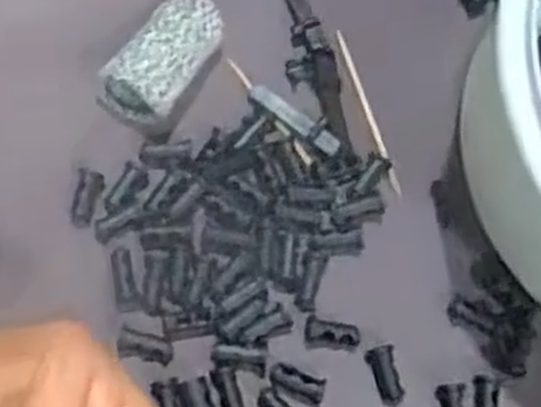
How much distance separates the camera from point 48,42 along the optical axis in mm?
297

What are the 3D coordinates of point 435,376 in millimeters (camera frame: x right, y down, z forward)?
(51, 53, 283)

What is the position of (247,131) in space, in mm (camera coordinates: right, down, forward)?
(-8, -24, 292)

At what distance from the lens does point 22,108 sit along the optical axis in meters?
0.29

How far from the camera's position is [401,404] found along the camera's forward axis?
280mm

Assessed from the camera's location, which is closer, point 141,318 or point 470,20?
point 141,318

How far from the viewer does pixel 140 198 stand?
28.1 centimetres

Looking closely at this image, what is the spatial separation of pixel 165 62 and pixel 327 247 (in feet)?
0.26

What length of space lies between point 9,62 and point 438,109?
14.6 cm

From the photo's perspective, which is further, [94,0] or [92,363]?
[94,0]

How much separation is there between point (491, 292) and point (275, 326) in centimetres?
7.1

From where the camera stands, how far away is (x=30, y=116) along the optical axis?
0.29 metres

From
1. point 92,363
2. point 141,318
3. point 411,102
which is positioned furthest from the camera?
point 411,102

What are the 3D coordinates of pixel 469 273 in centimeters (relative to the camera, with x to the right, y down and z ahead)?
(6.3, 2.2, 29.2)

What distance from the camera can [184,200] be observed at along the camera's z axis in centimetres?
28.2

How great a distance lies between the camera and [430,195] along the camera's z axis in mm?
296

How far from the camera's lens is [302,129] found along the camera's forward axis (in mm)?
294

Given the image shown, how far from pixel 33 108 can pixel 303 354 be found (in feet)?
0.39

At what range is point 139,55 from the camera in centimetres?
28.2

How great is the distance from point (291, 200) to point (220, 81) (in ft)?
0.16

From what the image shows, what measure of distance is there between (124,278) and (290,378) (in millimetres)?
59

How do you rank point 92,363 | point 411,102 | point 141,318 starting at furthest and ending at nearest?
point 411,102
point 141,318
point 92,363
